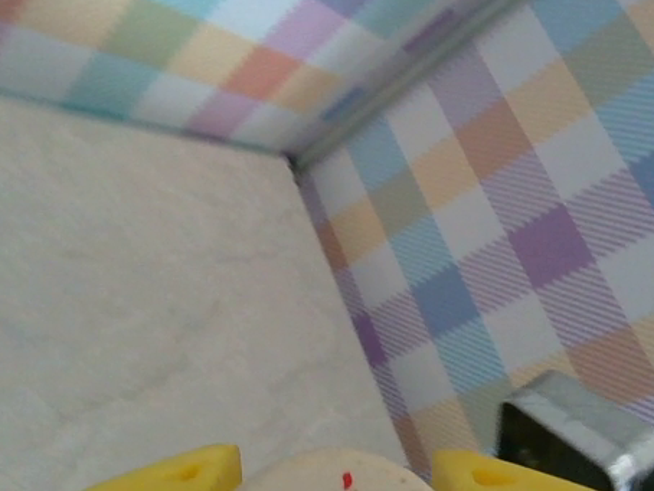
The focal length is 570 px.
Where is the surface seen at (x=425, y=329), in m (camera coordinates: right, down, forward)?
(0.152, 0.129, 0.869)

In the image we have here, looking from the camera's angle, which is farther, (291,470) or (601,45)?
(601,45)

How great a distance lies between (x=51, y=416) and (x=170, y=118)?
17.49 inches

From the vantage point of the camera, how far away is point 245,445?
0.609 m

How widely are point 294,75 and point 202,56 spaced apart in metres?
0.152

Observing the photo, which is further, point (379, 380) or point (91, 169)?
point (379, 380)

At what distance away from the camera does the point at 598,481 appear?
153 millimetres

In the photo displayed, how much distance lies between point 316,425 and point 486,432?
26.8 centimetres

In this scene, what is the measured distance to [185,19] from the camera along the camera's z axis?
2.093 ft

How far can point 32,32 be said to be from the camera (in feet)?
1.889

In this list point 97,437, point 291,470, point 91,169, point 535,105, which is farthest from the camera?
point 535,105

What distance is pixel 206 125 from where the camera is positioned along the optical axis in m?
0.835

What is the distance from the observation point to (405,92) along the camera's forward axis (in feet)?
2.933

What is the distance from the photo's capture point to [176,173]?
0.744 metres

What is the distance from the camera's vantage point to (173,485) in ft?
0.245

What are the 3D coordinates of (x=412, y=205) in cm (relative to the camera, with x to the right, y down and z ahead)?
(13.5, -6.3, 89.1)

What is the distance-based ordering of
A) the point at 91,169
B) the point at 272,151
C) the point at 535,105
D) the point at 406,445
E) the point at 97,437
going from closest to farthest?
the point at 97,437
the point at 91,169
the point at 535,105
the point at 406,445
the point at 272,151

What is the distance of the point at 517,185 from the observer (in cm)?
78.9

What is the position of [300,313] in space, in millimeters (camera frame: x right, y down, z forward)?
(-37, 95, 787)

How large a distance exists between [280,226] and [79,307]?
35.8 cm

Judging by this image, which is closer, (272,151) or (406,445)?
(406,445)

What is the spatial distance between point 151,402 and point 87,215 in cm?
21.3
